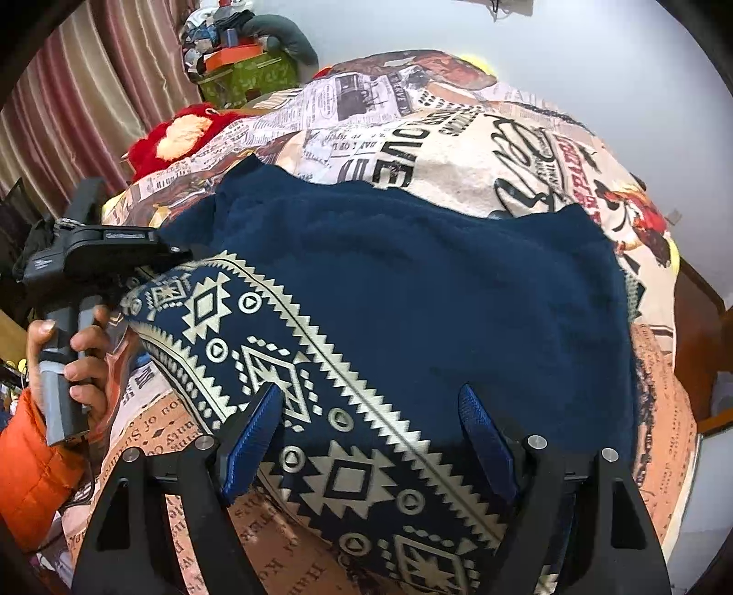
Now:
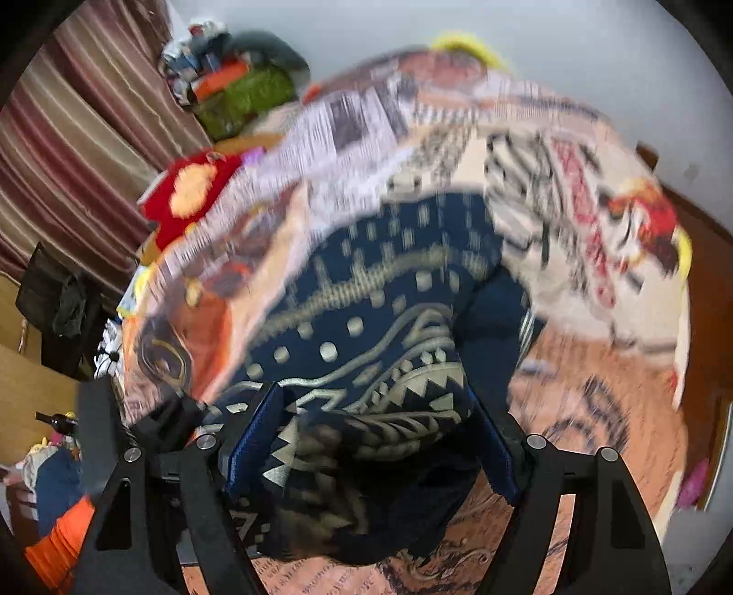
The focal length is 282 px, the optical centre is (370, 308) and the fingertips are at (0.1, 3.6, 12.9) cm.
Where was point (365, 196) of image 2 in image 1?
[368, 141]
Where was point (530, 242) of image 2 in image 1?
[536, 199]
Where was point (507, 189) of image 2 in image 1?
[513, 155]
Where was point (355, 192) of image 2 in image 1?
[356, 139]
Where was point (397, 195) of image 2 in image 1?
[402, 141]
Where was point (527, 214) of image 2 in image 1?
[532, 176]
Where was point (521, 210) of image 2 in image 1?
[527, 172]
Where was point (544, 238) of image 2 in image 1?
[550, 198]
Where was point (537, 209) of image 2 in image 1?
[540, 177]
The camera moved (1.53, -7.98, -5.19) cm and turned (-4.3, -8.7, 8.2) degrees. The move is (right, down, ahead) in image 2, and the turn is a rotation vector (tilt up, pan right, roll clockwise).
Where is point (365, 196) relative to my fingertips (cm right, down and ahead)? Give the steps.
In image 1: (368, 141)
Lens distortion: too large to triangulate
Depth ≈ 31.3 cm
Right of the camera ≈ -0.5 cm
Down from the camera ≈ -13.3 cm
Offset = (right, down, depth) − fingertips = (-0.5, -13.3, 31.3) − (0.1, 3.6, 12.9) = (-0.6, -16.9, 18.4) cm
Between the fingers? no
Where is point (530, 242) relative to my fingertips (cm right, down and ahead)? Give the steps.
In image 1: (536, 199)
Lens distortion: too large to triangulate
Depth ≈ 23.7 cm
Right of the camera ≈ 15.6 cm
Down from the camera ≈ -6.4 cm
Offset = (right, down, depth) − fingertips = (15.6, -6.4, 23.7) − (0.1, 3.6, 12.9) = (15.5, -10.0, 10.8) cm
Between the fingers? no
